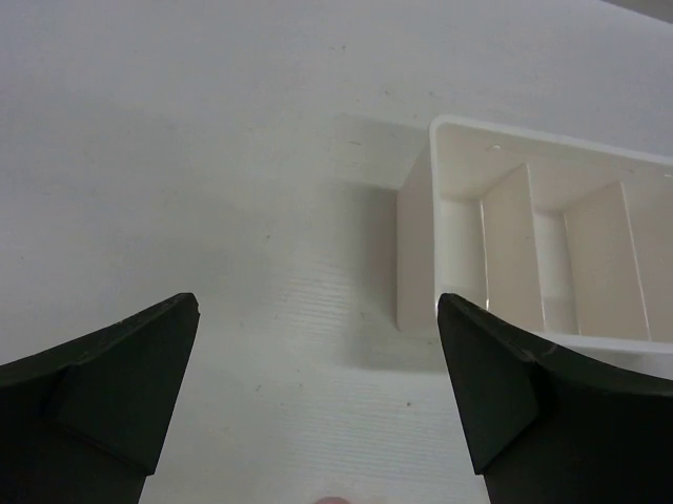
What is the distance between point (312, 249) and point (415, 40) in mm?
243

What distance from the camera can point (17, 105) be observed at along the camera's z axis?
29.7 cm

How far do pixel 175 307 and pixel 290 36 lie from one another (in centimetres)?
32.0

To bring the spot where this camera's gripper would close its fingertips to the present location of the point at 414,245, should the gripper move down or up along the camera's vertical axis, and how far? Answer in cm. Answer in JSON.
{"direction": "up", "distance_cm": 2.5}

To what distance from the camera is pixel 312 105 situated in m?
0.353

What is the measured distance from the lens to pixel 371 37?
15.29 inches

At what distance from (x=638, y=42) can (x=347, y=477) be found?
570 millimetres

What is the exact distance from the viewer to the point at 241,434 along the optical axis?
0.271 m

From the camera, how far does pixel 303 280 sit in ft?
1.012

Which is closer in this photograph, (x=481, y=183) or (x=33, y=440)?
(x=33, y=440)

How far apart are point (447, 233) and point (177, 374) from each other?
261mm

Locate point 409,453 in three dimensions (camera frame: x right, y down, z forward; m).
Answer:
(0.050, 0.139, 0.292)

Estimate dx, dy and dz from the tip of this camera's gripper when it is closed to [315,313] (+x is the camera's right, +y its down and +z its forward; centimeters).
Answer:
(-1.1, 2.5, 15.4)

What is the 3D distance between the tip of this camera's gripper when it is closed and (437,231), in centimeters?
11.2

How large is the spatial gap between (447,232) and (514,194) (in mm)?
61

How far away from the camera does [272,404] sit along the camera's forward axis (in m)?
0.280

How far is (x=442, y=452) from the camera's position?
0.974 feet

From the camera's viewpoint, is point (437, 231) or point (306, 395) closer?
point (437, 231)

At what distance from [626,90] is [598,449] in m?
0.524

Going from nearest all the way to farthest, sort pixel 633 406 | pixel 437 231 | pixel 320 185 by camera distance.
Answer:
pixel 633 406 < pixel 437 231 < pixel 320 185

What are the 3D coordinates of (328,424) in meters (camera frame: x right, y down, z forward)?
(-0.007, 0.116, 0.285)

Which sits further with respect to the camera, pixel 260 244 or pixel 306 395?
pixel 260 244

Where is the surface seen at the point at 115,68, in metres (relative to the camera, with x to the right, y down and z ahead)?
(-0.177, -0.150, 0.322)

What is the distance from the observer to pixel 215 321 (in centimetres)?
28.6

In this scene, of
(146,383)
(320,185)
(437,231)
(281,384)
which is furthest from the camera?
(320,185)

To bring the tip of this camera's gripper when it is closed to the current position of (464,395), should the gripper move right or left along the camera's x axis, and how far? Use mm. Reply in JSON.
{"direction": "right", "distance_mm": 44}

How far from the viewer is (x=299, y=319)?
30.0 centimetres
